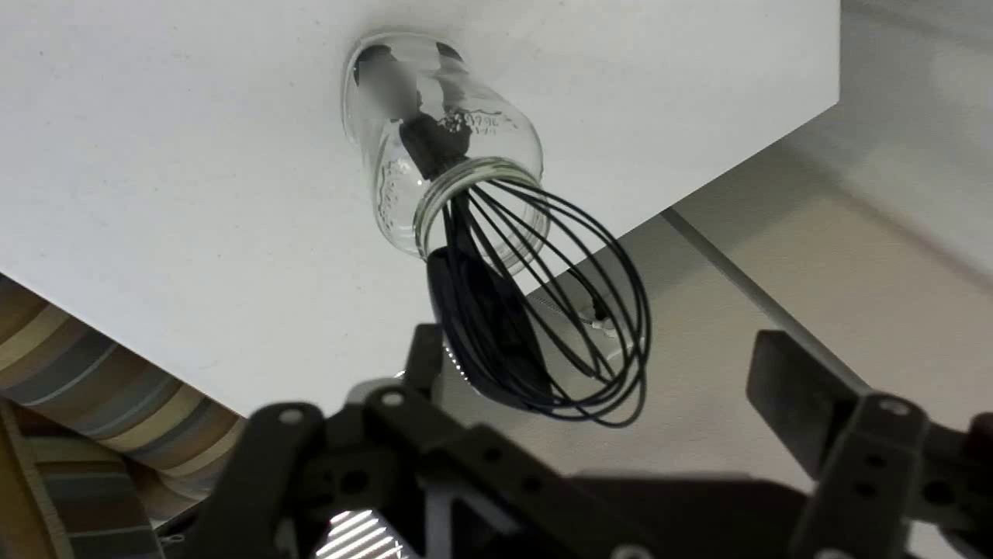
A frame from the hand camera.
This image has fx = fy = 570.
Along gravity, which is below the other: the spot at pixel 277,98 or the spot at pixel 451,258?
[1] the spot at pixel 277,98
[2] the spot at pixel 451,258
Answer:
[1]
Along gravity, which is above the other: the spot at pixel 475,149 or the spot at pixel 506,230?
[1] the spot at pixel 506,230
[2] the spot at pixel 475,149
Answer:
[1]
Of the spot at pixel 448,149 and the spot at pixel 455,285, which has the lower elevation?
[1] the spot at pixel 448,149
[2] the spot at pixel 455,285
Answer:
[1]
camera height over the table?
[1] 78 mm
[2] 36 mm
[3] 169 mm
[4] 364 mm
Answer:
[4]
